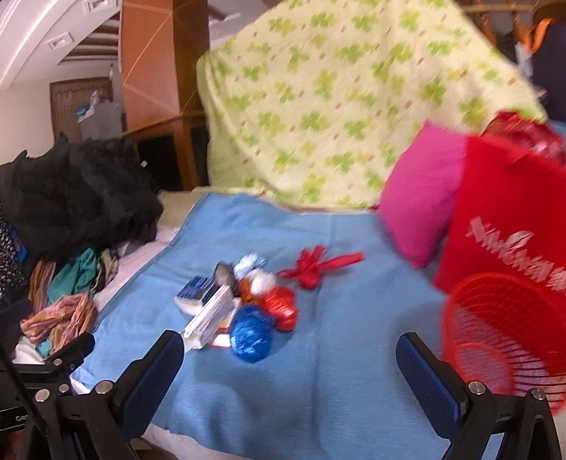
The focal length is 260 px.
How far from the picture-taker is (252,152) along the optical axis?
3.600ft

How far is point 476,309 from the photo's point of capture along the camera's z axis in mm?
306

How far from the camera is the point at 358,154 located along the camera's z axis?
41.65 inches

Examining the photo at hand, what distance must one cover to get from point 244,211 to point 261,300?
1.601ft

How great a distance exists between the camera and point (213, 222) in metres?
0.875

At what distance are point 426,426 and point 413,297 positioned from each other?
10.98 inches

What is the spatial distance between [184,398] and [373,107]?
1189 millimetres

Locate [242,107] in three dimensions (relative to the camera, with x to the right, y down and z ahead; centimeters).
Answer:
(-20.0, -60.3, 114.4)

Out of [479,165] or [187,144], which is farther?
[187,144]

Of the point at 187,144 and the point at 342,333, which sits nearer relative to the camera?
the point at 342,333

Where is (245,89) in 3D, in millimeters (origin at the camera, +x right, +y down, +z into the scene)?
(-183, -699, 1116)

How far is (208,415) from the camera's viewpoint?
0.280 meters

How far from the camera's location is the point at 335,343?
1.266 ft

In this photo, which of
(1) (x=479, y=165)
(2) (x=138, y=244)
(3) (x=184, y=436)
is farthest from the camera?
(2) (x=138, y=244)

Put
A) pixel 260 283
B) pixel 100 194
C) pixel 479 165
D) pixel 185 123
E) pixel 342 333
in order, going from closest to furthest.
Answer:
pixel 479 165 < pixel 342 333 < pixel 260 283 < pixel 100 194 < pixel 185 123

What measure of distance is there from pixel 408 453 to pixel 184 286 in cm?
52.3

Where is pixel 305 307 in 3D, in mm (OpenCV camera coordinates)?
(42, 148, 471)

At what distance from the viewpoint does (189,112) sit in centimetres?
110.6

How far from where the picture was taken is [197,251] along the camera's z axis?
748mm

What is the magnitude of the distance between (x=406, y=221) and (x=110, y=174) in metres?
0.996

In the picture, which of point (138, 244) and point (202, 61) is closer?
point (138, 244)

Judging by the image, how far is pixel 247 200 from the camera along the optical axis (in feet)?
3.027

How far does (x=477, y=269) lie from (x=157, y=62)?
1.460m
